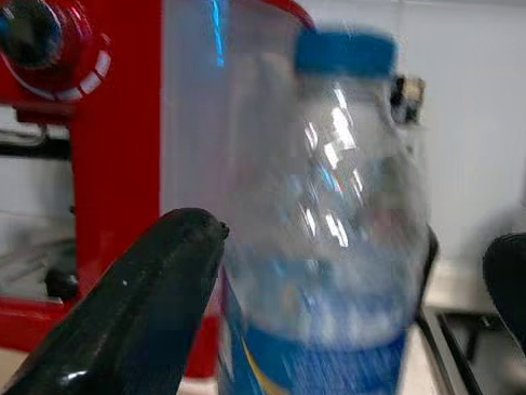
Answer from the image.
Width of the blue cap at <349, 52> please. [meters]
0.01 m
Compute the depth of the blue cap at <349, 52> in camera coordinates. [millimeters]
110 mm
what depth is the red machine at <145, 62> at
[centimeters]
26 cm
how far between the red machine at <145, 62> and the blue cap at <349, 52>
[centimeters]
19 cm
